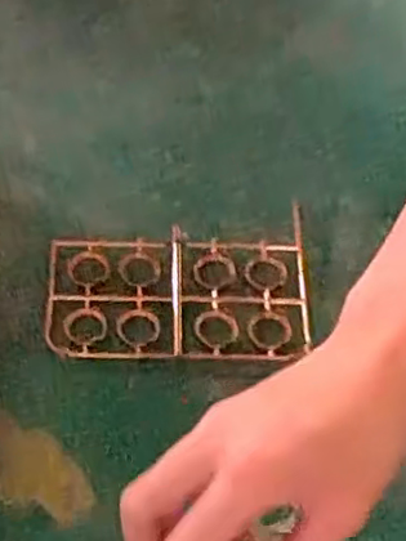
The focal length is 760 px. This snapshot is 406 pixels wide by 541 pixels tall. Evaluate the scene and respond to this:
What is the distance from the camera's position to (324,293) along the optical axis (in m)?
0.536

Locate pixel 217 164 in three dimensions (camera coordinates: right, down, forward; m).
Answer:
(0.008, -0.074, 0.588)

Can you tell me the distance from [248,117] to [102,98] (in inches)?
4.41

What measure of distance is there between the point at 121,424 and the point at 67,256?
0.414 ft

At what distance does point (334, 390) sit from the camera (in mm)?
311

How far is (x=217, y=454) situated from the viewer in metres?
0.300

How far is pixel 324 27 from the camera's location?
666 millimetres

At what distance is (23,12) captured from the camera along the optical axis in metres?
0.650

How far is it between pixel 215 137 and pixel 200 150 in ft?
0.057

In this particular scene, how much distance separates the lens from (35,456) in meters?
0.430

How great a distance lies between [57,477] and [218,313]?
0.150 m

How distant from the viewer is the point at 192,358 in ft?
1.582

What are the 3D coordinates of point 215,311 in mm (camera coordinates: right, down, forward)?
(8, 27, 501)

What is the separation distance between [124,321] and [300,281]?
0.397 feet

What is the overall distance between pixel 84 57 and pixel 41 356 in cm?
27.5

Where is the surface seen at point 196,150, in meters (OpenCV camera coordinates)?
(-0.007, -0.086, 0.595)

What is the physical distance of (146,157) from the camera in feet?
1.935

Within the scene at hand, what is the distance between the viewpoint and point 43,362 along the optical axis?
46.6cm
